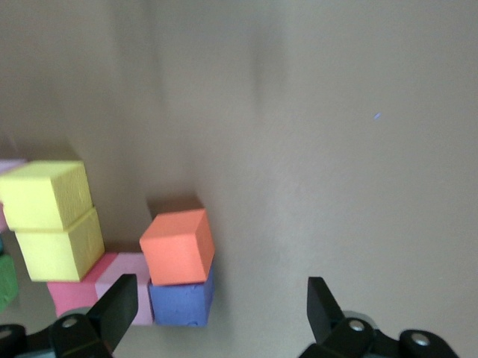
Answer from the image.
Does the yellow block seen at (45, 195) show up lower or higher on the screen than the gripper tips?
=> higher
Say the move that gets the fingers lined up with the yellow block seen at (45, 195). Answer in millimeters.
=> left 188 / up 37
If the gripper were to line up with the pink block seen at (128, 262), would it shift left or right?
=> left
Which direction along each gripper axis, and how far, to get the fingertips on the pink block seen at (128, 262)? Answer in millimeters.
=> left 130 / down 55 / forward 191
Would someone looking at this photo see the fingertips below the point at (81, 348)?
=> no
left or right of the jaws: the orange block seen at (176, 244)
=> left
